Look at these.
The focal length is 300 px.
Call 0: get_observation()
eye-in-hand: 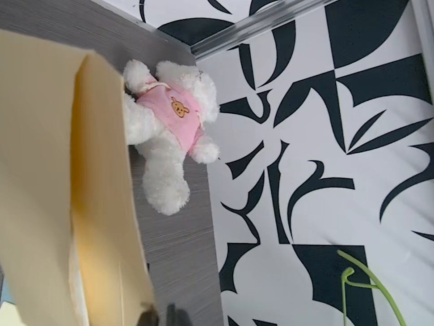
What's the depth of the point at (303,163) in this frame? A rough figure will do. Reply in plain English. The picture puts the point at (303,163) at a depth of 706 mm.
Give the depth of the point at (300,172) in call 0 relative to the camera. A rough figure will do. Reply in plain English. From the lens, the point at (300,172) in call 0 is about 710 mm away.
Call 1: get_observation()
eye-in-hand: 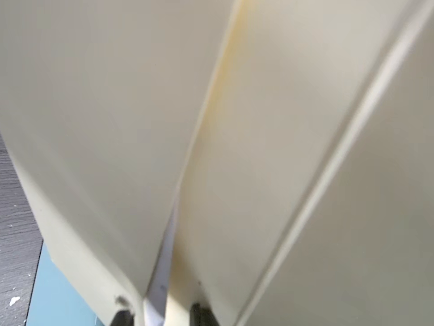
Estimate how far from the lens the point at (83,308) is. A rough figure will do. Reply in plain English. The camera sees the point at (83,308) at a depth of 355 mm.
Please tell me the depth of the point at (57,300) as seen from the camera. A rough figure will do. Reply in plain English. The point at (57,300) is at a depth of 327 mm.
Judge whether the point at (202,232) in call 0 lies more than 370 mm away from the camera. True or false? true
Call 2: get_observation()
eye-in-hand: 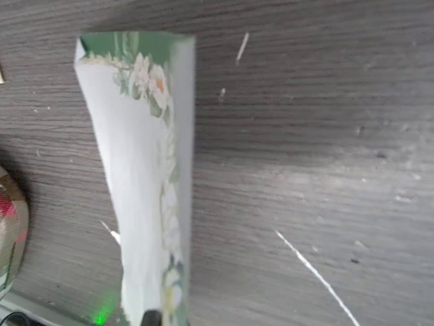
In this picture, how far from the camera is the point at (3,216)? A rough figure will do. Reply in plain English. The estimated depth of the point at (3,216) from the camera is 158 mm.
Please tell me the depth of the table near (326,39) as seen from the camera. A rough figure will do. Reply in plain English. The table near (326,39) lies at roughly 96 mm from the camera.
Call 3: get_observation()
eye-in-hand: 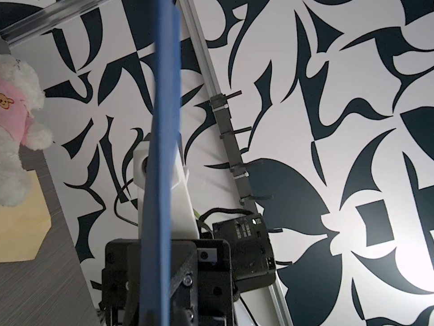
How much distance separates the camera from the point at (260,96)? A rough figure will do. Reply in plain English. The point at (260,96) is at a depth of 746 mm.
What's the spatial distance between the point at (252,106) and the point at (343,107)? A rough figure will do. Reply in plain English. The Euclidean distance from the point at (252,106) to the point at (343,107) measures 200 mm.
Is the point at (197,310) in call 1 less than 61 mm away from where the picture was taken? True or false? false
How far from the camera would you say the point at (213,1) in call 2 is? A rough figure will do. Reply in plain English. The point at (213,1) in call 2 is at a depth of 98 mm.
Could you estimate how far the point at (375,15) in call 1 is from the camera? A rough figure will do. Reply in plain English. Looking through the camera, the point at (375,15) in call 1 is about 42 mm away.
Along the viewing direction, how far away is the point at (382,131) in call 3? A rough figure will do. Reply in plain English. The point at (382,131) in call 3 appears at a camera distance of 762 mm.
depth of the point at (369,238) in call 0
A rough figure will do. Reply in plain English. From the look of it, the point at (369,238) in call 0 is 645 mm from the camera.
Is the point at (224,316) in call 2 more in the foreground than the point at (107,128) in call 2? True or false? false
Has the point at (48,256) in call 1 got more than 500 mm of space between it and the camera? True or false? false
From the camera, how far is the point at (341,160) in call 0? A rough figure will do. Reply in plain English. The scene depth at the point at (341,160) in call 0 is 671 mm.
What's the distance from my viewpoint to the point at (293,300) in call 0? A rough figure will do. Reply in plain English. In camera coordinates, the point at (293,300) in call 0 has a depth of 713 mm.
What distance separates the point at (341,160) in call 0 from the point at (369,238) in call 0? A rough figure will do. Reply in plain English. Going straight from the point at (341,160) in call 0 to the point at (369,238) in call 0 covers 148 mm.
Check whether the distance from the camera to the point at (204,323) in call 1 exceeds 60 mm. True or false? true
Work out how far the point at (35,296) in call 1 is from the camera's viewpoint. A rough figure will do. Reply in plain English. In camera coordinates, the point at (35,296) in call 1 has a depth of 306 mm.
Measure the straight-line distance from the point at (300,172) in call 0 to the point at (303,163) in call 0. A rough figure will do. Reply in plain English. In the real scene, the point at (300,172) in call 0 and the point at (303,163) in call 0 are separated by 20 mm, point to point.
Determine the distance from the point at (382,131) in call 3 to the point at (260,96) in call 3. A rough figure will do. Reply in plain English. Measured in 3D, the distance from the point at (382,131) in call 3 to the point at (260,96) in call 3 is 278 mm.
